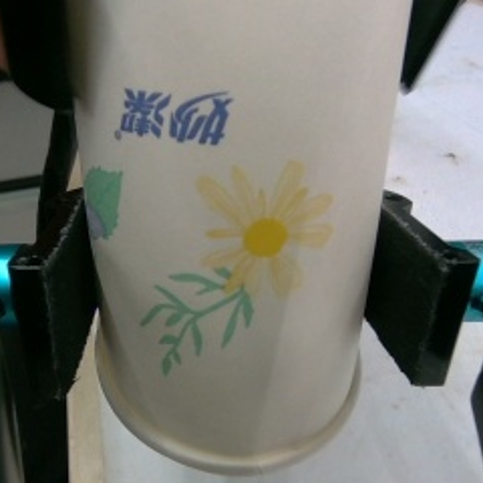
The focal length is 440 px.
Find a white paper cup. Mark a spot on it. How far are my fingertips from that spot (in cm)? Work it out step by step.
Where the fingertips would meet: at (223, 266), depth ≈ 11.2 cm
White paper cup: at (238, 91), depth ≈ 6.5 cm
Forward = object depth − fingertip depth = 6.5 − 11.2 = -4.7 cm
Right of the fingertips ≈ -0.1 cm
Down from the fingertips ≈ -2.9 cm
Straight-line distance = √(forward² + right² + down²) = √((-4.7)² + (-0.1)² + (-2.9)²) = 5.5 cm
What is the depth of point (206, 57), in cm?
6.4
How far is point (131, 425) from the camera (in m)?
0.10
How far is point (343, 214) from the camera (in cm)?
7.7
